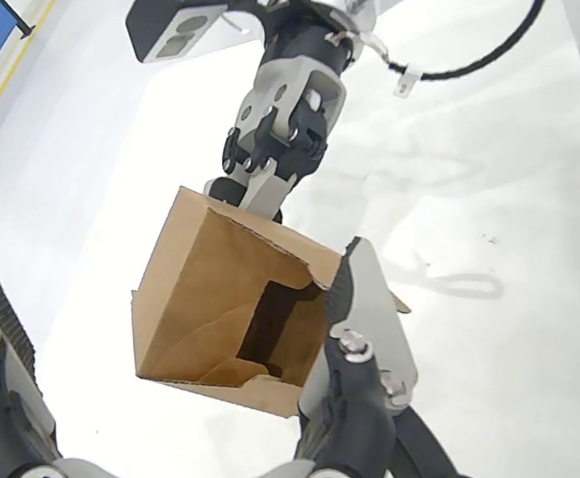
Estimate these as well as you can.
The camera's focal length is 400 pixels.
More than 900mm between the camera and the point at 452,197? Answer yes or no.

no

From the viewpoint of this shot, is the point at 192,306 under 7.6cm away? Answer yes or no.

no

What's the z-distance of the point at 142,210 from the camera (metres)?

In camera coordinates, the point at 142,210 has a depth of 0.541m.

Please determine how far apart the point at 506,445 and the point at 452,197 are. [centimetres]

The estimated distance from the point at 452,197 to the point at 506,445 is 21.5cm.

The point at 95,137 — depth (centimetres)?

From where the picture was taken, the point at 95,137 is about 191.3cm away.

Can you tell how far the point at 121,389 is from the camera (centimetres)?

The point at 121,389 is at a depth of 41.4cm.

